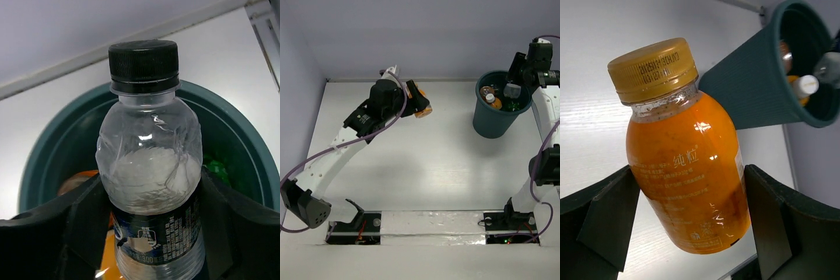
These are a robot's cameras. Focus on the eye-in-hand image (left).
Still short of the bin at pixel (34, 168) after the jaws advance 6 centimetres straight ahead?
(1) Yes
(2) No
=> 2
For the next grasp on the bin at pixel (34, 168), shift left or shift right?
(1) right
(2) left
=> 2
